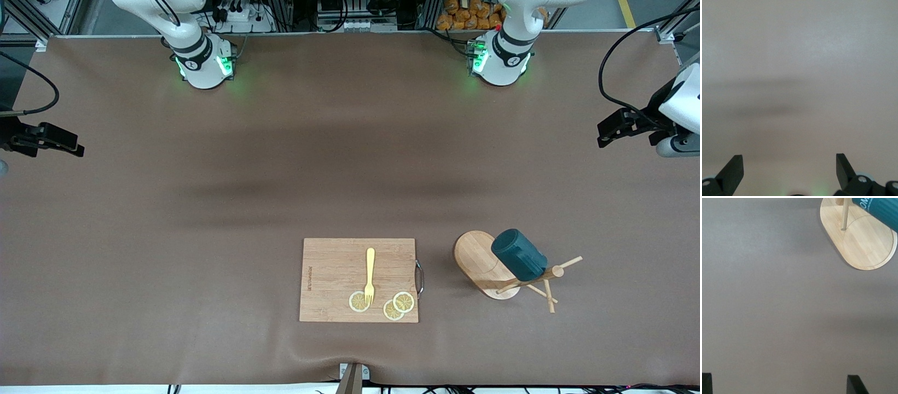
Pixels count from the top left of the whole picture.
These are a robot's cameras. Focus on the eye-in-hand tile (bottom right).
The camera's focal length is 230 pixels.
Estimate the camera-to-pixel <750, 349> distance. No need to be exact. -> It's roughly 62cm from the lens.
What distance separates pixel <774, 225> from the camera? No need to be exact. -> The camera is 57cm from pixel <774, 225>.
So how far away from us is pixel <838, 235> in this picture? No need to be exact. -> Roughly 56cm from the viewpoint.
